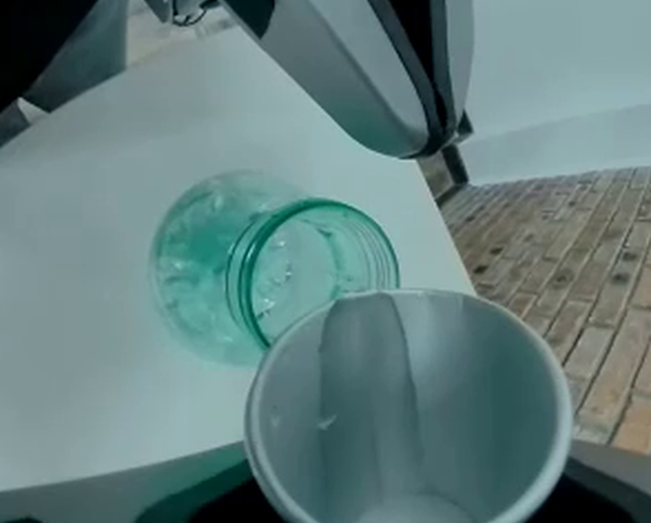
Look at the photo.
In the actual world, the spot at pixel [406, 284] is how far from the grey paper cup at pixel [406, 439]? Measure in inches. Answer in JSON.
Answer: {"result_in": 13.6}
Can you see whether the grey paper cup at pixel [406, 439] or the spot at pixel [406, 284] is farther from the camera? Answer in JSON.
Answer: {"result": "spot at pixel [406, 284]"}
Check whether the distance from the camera to the spot at pixel [271, 147] is below 6 inches. Answer in JSON.
Answer: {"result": false}
What's the range from the camera to the spot at pixel [543, 295]? Measure in inches. Answer in JSON.
Answer: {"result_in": 22.5}
Is it the spot at pixel [136, 87] or the spot at pixel [592, 45] that's closer to the camera? Answer in JSON.
Answer: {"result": "spot at pixel [136, 87]"}
In this image, which is closer: the spot at pixel [452, 114] or the spot at pixel [193, 417]? Answer in JSON.
Answer: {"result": "spot at pixel [452, 114]"}
